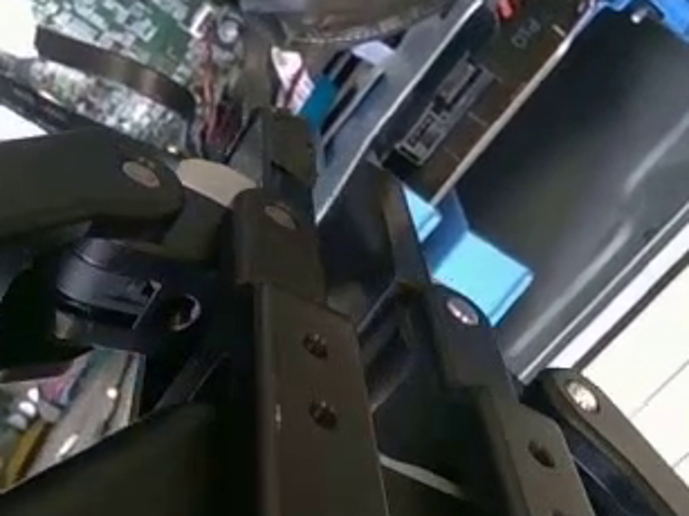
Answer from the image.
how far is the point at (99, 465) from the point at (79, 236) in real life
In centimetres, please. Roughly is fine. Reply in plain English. Straight-line distance, the point at (79, 236) to the point at (99, 465): 3 centimetres.
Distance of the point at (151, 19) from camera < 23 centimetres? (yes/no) no
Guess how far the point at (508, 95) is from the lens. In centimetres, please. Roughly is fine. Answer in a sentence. The z-distance from the camera to the point at (508, 95) is 21 centimetres.
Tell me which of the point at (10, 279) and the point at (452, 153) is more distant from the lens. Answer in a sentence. Looking at the point at (10, 279) and the point at (452, 153), the one further back is the point at (452, 153).
